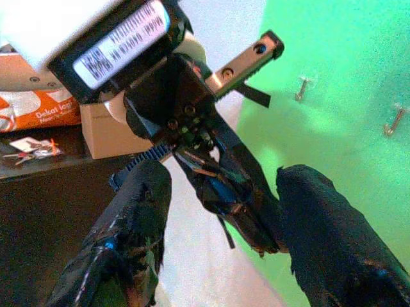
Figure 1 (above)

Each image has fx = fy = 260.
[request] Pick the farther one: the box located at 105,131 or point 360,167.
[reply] box located at 105,131
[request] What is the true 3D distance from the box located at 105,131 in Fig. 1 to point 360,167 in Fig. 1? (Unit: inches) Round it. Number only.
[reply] 22
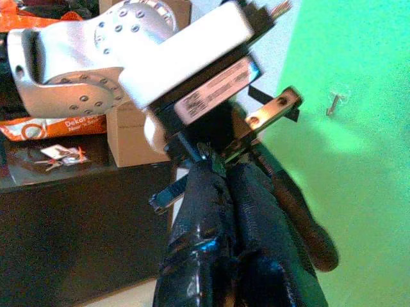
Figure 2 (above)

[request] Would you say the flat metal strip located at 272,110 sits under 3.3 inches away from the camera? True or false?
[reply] False
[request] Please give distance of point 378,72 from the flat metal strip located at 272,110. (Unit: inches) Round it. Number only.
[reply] 7
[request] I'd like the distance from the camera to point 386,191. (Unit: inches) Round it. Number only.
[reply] 10
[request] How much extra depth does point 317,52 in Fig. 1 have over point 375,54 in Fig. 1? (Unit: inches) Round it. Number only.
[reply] 2
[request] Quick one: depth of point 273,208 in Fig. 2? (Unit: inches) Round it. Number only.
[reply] 3
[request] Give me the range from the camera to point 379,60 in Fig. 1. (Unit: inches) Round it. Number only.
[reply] 9
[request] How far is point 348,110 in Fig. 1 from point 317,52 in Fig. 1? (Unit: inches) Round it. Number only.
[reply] 3
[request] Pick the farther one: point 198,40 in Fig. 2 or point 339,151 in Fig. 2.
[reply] point 339,151 in Fig. 2
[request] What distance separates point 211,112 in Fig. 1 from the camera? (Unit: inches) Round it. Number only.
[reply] 6
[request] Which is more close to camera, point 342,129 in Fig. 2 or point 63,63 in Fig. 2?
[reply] point 63,63 in Fig. 2
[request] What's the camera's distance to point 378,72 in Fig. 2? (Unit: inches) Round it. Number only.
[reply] 10
